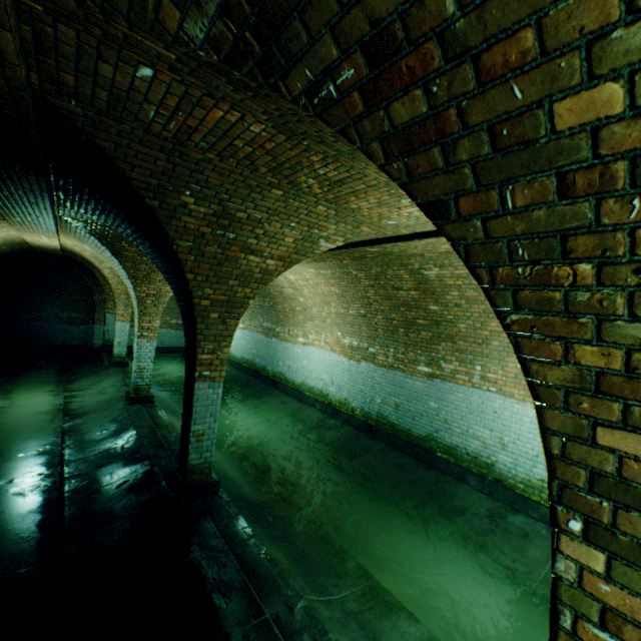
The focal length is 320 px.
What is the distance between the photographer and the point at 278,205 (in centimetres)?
378

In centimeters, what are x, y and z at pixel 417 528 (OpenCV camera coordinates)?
(168, 362, 558)

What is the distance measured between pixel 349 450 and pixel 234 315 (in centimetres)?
496

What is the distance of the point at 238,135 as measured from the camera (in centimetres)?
250

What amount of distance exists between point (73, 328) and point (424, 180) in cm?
1949

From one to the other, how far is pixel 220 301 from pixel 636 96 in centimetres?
457

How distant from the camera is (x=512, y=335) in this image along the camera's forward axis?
1.24 m

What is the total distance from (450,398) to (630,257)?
259 inches

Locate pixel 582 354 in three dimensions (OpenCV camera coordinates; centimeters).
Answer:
(88, 11, 108)

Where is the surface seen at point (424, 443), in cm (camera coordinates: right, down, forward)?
(237, 281, 733)

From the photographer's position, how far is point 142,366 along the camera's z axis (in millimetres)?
8875

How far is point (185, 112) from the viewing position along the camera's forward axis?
7.45 feet

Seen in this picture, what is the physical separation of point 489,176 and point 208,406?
193 inches

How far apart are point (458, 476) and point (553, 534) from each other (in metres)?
6.12

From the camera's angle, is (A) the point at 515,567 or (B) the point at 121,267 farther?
(B) the point at 121,267

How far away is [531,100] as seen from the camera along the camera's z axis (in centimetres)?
86

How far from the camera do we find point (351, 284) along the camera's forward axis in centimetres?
838

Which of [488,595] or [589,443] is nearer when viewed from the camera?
[589,443]

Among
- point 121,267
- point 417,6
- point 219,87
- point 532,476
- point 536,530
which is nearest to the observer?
point 417,6

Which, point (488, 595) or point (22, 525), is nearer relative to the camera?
point (488, 595)

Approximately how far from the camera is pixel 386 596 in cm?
399

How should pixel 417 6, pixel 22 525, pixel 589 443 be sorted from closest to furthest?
pixel 417 6
pixel 589 443
pixel 22 525

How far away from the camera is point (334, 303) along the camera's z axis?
9.54m
